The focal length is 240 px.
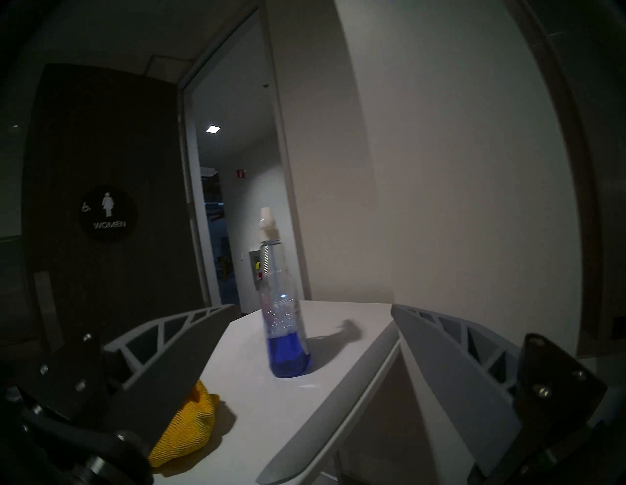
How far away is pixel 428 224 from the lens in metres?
0.368

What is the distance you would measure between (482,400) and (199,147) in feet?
12.389

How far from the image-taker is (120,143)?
113.6cm

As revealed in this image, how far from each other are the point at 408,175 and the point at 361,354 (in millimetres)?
311

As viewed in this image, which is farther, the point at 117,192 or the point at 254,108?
the point at 254,108

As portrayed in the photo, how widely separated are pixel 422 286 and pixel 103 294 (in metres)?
1.380

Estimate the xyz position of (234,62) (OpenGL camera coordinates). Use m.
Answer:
(-0.618, 1.435, -1.686)

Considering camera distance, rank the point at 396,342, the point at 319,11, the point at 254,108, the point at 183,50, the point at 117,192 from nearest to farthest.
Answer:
the point at 396,342, the point at 319,11, the point at 117,192, the point at 183,50, the point at 254,108

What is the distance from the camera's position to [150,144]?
129.0 centimetres

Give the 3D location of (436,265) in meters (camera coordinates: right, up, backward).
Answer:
(0.198, -0.035, -0.367)

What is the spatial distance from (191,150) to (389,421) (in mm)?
1768

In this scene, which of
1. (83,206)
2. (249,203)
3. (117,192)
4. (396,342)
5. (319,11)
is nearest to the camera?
(396,342)

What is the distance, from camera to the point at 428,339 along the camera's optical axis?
82mm

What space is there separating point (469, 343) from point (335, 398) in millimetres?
267

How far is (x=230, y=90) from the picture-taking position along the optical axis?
6.973 feet

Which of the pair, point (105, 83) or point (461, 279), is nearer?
point (461, 279)

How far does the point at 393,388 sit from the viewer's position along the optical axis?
455 millimetres

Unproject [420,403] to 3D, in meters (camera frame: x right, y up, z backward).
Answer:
(0.203, -0.299, -0.404)

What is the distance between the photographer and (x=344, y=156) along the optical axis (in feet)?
2.393

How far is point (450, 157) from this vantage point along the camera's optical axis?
332 mm

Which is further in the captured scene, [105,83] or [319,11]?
[105,83]

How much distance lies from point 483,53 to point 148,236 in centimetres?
153.1

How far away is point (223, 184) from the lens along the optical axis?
3969mm
